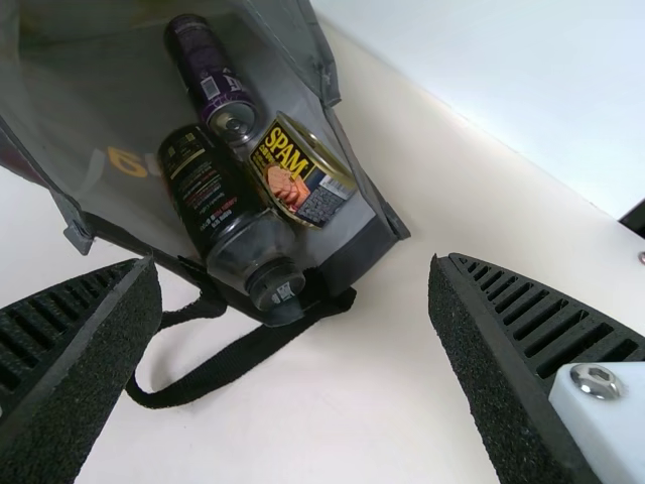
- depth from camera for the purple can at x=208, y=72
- Depth: 38.4 centimetres.
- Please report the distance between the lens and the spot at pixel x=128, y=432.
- The depth is 26.9 centimetres.
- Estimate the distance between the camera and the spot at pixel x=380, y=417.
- The depth is 27.7 centimetres.
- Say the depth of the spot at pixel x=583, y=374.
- I'd say 6.2 centimetres.
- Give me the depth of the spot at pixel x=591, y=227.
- 35.9 centimetres, roughly.
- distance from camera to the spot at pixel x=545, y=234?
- The depth is 35.5 centimetres.
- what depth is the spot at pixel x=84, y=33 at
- I'd estimate 43.3 centimetres.
